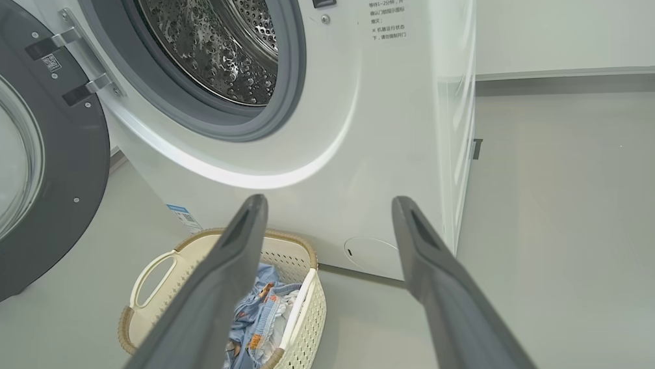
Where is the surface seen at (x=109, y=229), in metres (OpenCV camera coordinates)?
(-0.614, 0.126, 0.873)

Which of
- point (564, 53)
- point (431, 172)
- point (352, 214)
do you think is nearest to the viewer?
point (431, 172)

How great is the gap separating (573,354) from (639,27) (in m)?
0.71

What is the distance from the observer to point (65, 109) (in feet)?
1.36

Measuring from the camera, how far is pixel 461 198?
56.3cm

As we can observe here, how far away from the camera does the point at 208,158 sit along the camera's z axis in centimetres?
51.2

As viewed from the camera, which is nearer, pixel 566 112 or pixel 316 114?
pixel 316 114

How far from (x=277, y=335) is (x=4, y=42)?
0.51m

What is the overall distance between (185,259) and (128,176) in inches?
27.42

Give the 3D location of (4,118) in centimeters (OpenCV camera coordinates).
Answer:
(-40.8, -8.3, 37.2)

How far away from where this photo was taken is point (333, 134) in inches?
14.59

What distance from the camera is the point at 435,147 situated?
0.33 m

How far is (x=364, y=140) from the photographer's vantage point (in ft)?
1.16

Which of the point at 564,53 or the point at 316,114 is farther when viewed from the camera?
the point at 564,53

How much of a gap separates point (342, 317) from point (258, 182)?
26.3cm

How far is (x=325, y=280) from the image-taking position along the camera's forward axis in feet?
1.96

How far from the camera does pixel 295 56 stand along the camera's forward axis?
0.33 meters

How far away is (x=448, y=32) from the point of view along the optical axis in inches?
12.63

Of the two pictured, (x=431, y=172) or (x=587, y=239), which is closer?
(x=431, y=172)

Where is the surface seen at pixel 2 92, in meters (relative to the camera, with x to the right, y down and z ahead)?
(-0.402, -0.113, 0.361)

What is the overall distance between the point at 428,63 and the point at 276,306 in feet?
1.21

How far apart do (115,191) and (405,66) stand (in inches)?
42.30

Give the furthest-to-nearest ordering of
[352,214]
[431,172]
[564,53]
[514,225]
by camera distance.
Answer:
[564,53] > [514,225] > [352,214] > [431,172]
